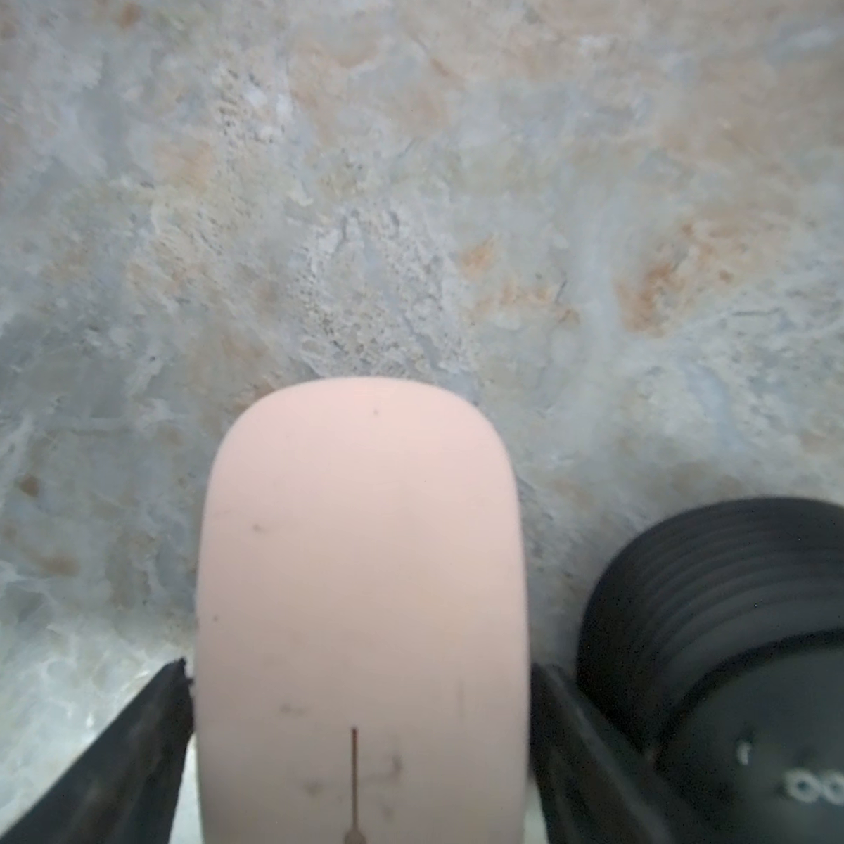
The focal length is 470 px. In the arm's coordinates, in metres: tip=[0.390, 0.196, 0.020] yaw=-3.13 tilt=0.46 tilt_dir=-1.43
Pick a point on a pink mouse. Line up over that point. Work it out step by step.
Pink mouse: at (360, 585)
Where the gripper would land: (371, 692)
Offset right in the picture ≈ -0.001 m
Offset up in the picture ≈ 0.026 m
Picture right, in the arm's axes = (cos(yaw), sin(yaw)) = (cos(-3.13), sin(-3.13)) = (-1.000, -0.012)
Picture up, in the arm's axes = (-sin(yaw), cos(yaw)) = (0.012, -1.000)
Move = offset right · picture right + offset up · picture up = -0.001 · (-1.000, -0.012) + 0.026 · (0.012, -1.000) = (0.001, -0.026) m
Target = tip + move = (0.390, 0.196) + (0.001, -0.026) = (0.391, 0.170) m
Length of the move = √(0.001² + (-0.026)²) = 0.026 m
Already lined up (within 0.02 m)? 0.026 ≥ 0.02, so no
